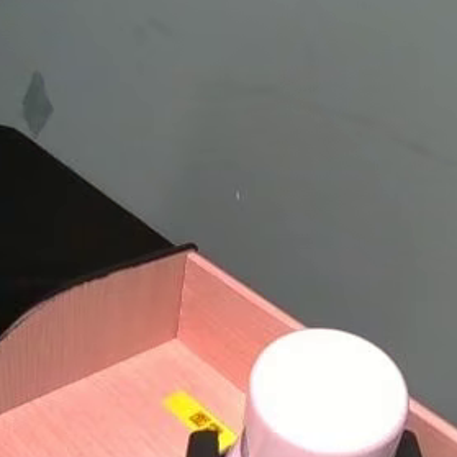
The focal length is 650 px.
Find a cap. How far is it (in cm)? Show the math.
Pixel: (326, 411)
Endpoints: (247, 411), (401, 433)
Apparent size = √((401 − 247)² + (433 − 411)²) = 156 px
Actual size ≈ 3.2 cm
Depth = focal length × actual size ÷ apparent size = 650 × 3.2 ÷ 156 = 13.3 cm
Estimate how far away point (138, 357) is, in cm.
32.8
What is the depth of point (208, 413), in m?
0.303
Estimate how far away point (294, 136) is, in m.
0.476
